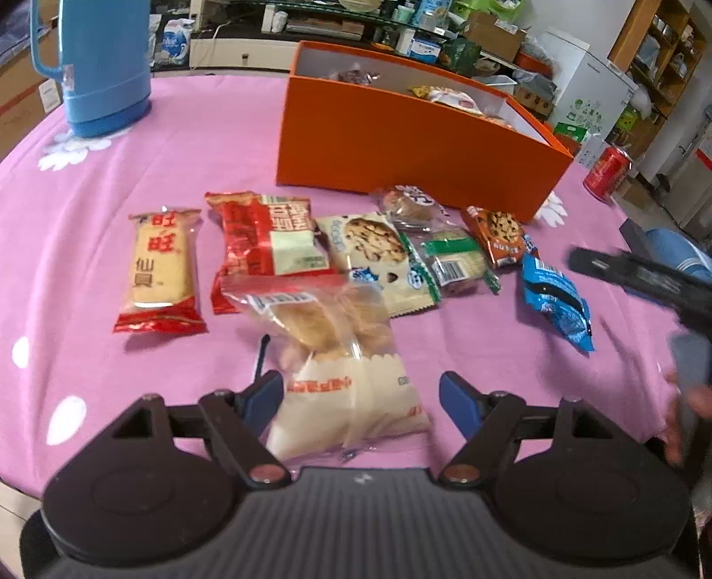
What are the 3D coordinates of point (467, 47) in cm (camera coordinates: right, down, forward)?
(47.1, -116.1, 118.2)

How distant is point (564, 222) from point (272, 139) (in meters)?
0.40

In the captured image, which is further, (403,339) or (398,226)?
(398,226)

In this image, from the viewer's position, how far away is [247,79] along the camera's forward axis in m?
0.43

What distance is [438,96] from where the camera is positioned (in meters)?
0.32

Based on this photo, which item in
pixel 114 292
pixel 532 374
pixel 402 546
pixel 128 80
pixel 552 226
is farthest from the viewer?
pixel 552 226

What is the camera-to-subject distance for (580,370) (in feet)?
0.80

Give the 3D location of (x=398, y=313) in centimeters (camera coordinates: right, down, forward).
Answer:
(2.2, 1.2, 22.7)

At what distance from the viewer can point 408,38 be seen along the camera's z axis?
123.4cm

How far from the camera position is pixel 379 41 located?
52.02 inches

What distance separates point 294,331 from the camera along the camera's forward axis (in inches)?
5.68

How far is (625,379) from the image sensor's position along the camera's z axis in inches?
9.99

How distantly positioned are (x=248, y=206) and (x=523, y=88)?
5.924ft

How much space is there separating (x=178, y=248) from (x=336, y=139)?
0.15 m

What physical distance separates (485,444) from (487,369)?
0.530ft

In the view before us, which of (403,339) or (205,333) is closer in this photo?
(205,333)

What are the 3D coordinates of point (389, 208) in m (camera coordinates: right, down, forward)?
(0.019, -0.072, 0.268)

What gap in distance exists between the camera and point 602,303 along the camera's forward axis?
1.029ft

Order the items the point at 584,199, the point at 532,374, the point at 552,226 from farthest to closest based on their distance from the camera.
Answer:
the point at 584,199
the point at 552,226
the point at 532,374

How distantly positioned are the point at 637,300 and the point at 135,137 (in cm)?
67.9

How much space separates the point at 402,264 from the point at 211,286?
0.437ft

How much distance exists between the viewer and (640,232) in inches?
17.28

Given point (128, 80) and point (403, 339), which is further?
point (128, 80)
